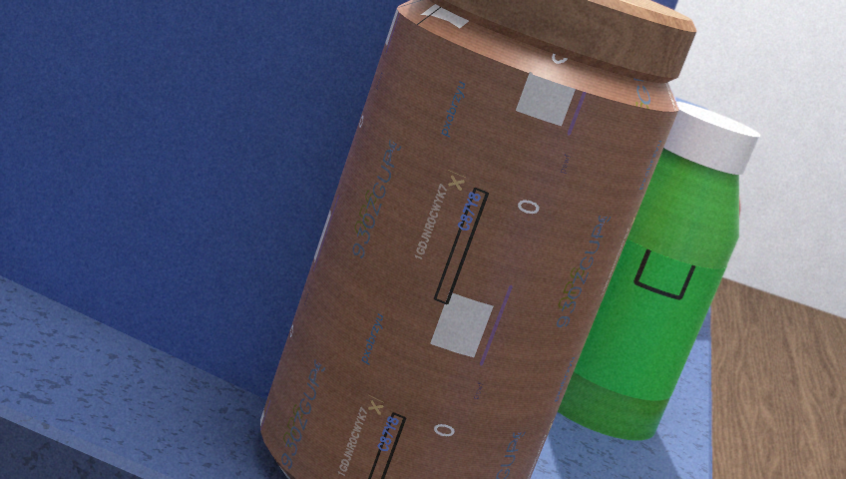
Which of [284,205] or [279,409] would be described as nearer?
[279,409]

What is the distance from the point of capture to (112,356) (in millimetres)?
350

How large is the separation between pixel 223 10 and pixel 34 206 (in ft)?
0.271

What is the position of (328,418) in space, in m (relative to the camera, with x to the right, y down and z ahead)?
(-0.022, 0.042, 0.301)

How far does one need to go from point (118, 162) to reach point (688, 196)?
0.172 m

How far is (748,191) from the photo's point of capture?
3.343 meters

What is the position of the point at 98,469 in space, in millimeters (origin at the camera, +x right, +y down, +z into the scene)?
(-76, 54, 302)

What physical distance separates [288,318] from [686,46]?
0.430 feet

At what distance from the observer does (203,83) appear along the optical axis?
345 mm

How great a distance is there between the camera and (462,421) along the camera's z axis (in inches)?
11.59

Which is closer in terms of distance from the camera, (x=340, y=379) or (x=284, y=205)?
(x=340, y=379)

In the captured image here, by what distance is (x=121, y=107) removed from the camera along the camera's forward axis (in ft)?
1.161

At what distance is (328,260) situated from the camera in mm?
304

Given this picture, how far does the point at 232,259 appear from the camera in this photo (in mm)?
352

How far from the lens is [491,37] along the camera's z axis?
0.276 m

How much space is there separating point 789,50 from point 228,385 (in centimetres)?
308.8

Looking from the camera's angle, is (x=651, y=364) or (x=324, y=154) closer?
(x=324, y=154)
